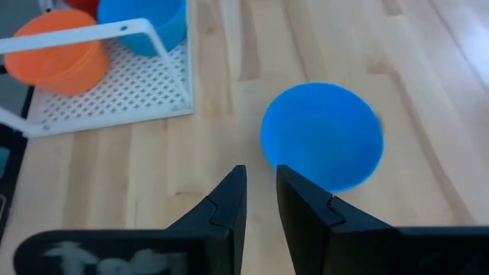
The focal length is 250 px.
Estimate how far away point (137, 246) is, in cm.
3.3
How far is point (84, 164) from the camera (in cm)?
30.4
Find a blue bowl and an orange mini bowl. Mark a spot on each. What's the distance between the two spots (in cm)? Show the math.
Blue bowl: pixel (322, 128), depth ≈ 29.7 cm
Orange mini bowl: pixel (70, 79), depth ≈ 30.7 cm
Offset across the image ≈ 31.5 cm
Depth offset = 30.7 - 29.7 = 1.0 cm
Straight-line distance = √(offset across the image² + depth offset²) = √(31.5² + 1.0²) = 31.5 cm
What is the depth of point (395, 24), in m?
0.357
